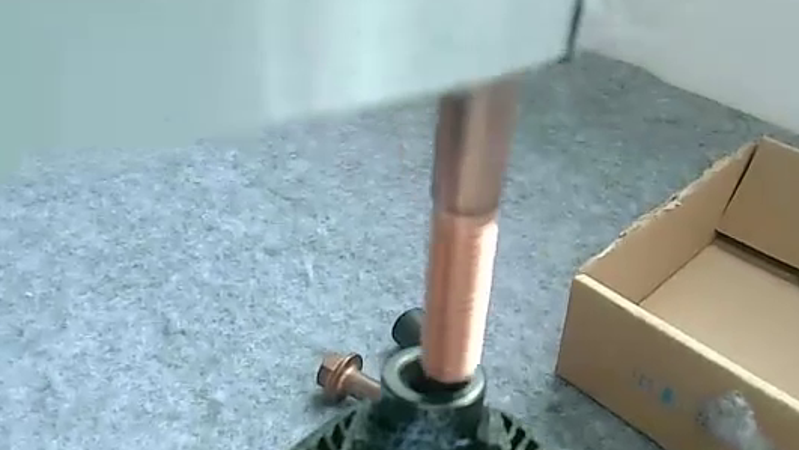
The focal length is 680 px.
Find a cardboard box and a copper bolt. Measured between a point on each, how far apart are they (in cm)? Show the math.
Cardboard box: pixel (751, 325), depth: about 30.1 cm
Copper bolt: pixel (340, 378), depth: about 25.3 cm
Offset in the image plane: about 17.3 cm
Depth offset = 30.1 - 25.3 = 4.8 cm
Distance = sqrt(offset in the image plane^2 + depth offset^2) = sqrt(17.3^2 + 4.8^2) = 18.0 cm
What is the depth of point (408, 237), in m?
0.34
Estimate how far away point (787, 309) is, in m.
0.31
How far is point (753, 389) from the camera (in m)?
0.21
